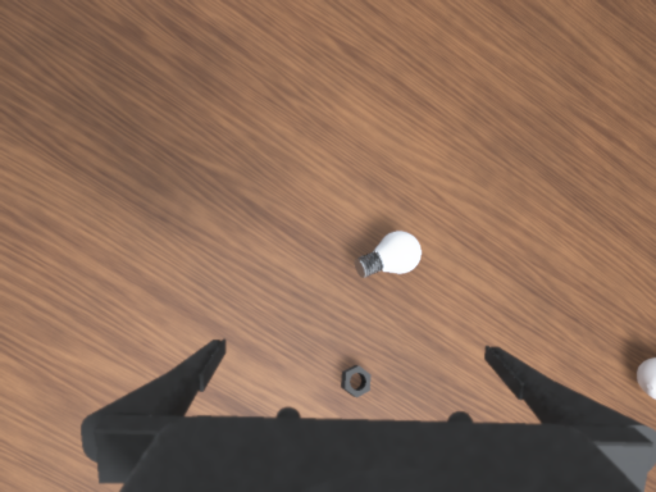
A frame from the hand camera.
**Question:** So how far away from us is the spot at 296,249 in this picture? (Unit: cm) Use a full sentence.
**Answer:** The spot at 296,249 sits 25.9 cm from the camera.

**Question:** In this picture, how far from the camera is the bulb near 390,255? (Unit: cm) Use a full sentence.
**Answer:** The bulb near 390,255 lies at roughly 25.1 cm from the camera.

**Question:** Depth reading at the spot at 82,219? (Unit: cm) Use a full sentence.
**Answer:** The spot at 82,219 appears at a camera distance of 22.7 cm.

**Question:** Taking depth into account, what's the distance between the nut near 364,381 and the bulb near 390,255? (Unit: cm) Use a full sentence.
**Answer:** The actual distance between the nut near 364,381 and the bulb near 390,255 is close to 7.9 cm.

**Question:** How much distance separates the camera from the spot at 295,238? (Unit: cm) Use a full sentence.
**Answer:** From the viewpoint of this photo, the spot at 295,238 is 26.0 cm away.

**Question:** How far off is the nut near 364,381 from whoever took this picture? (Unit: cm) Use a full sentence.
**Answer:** The camera sees the nut near 364,381 at a depth of 24.5 cm.

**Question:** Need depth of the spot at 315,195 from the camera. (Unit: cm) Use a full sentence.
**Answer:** The spot at 315,195 sits 27.2 cm from the camera.

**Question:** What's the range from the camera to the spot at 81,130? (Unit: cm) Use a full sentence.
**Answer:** The depth of the spot at 81,130 is 23.9 cm.

